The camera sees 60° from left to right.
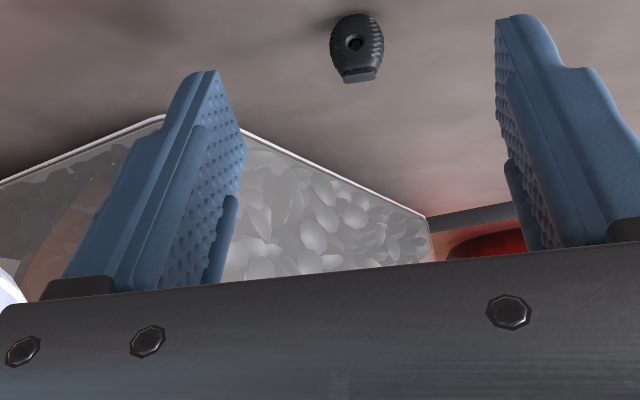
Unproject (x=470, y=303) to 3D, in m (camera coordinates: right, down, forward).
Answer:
(0.017, 0.012, 0.062)

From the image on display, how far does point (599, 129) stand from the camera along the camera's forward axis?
9.4 centimetres

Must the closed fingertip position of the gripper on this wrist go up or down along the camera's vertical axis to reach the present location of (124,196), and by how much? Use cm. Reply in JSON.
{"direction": "down", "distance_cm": 2.9}

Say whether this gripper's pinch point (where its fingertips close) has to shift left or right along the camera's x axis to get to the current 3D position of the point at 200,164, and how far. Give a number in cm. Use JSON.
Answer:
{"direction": "left", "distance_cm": 3.7}

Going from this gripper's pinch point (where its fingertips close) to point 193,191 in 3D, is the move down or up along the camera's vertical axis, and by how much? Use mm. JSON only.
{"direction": "down", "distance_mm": 28}

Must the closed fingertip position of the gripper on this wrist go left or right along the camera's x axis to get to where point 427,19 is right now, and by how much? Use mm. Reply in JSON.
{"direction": "right", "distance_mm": 25}

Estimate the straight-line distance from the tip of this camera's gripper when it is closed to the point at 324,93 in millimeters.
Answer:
77

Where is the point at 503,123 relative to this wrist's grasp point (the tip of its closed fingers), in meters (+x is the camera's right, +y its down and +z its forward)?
(0.035, 0.011, -0.013)

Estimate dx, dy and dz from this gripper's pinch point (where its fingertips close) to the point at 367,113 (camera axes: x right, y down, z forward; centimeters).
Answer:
(1.1, -0.9, 9.5)

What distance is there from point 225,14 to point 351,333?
0.137 m

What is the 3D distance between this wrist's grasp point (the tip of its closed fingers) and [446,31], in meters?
0.056

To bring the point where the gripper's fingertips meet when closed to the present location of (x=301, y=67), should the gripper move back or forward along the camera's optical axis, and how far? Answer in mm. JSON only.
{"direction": "forward", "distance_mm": 55}

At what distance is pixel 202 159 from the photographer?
0.123 metres

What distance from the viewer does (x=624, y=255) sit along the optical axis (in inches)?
2.46

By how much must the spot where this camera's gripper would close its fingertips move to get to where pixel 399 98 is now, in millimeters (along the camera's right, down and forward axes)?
(23, -13, 82)

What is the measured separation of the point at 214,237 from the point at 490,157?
0.215 m

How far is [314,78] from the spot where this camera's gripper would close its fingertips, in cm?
6.7

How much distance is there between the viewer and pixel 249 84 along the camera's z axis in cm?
21.6

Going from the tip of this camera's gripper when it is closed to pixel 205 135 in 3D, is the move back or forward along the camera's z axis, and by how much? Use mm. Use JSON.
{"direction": "back", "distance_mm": 24}

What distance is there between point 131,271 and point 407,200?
299 millimetres
